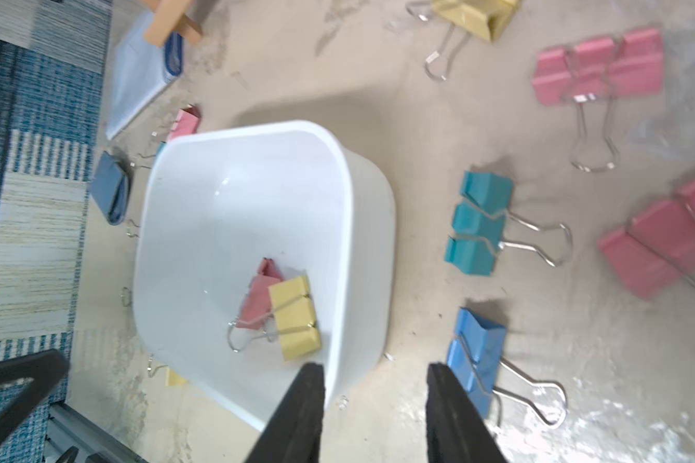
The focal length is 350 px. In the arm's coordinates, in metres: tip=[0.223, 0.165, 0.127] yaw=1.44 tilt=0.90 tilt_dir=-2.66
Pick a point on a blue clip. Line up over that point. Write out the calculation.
Blue clip: pixel (479, 336)
Going straight down, the gripper lands at: (497, 336)
Offset right in the picture ≈ -0.008 m
Offset up in the picture ≈ 0.000 m
Picture right, in the arm's axes = (cos(yaw), sin(yaw)) = (cos(1.44), sin(1.44)) = (0.130, 0.991)
Picture up, in the arm's axes = (-sin(yaw), cos(yaw)) = (-0.991, 0.130)
Move = offset right × picture right + offset up × picture up = -0.008 × (0.130, 0.991) + 0.000 × (-0.991, 0.130) = (-0.001, -0.008) m
Target = tip + move = (0.223, 0.165) + (-0.001, -0.008) = (0.222, 0.157) m
Length of the move = √((-0.001)² + (-0.008)²) = 0.008 m
Lined up before the move (within 0.02 m)? 0.008 < 0.02, so yes
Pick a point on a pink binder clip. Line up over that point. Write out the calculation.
Pink binder clip: pixel (606, 68)
Going straight down, the gripper lands at: (497, 336)
Offset right in the picture ≈ 0.061 m
Offset up in the picture ≈ 0.115 m
Picture right, in the arm's axes = (cos(yaw), sin(yaw)) = (cos(1.44), sin(1.44)) = (0.130, 0.991)
Picture up, in the arm's axes = (-sin(yaw), cos(yaw)) = (-0.991, 0.130)
Move = offset right × picture right + offset up × picture up = 0.061 × (0.130, 0.991) + 0.115 × (-0.991, 0.130) = (-0.106, 0.075) m
Target = tip + move = (0.223, 0.165) + (-0.106, 0.075) = (0.117, 0.240) m
Length of the move = √((-0.106)² + 0.075²) = 0.130 m
Lined up before the move (within 0.02 m)? 0.130 ≥ 0.02, so no
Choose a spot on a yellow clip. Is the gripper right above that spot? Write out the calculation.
Yellow clip: pixel (471, 3)
Going straight down, the gripper lands at: (497, 336)
Offset right in the picture ≈ 0.003 m
Offset up in the picture ≈ 0.171 m
Picture right, in the arm's axes = (cos(yaw), sin(yaw)) = (cos(1.44), sin(1.44)) = (0.130, 0.991)
Picture up, in the arm's axes = (-sin(yaw), cos(yaw)) = (-0.991, 0.130)
Move = offset right × picture right + offset up × picture up = 0.003 × (0.130, 0.991) + 0.171 × (-0.991, 0.130) = (-0.169, 0.025) m
Target = tip + move = (0.223, 0.165) + (-0.169, 0.025) = (0.054, 0.190) m
Length of the move = √((-0.169)² + 0.025²) = 0.171 m
Lined up (within 0.02 m)? 0.171 ≥ 0.02, so no
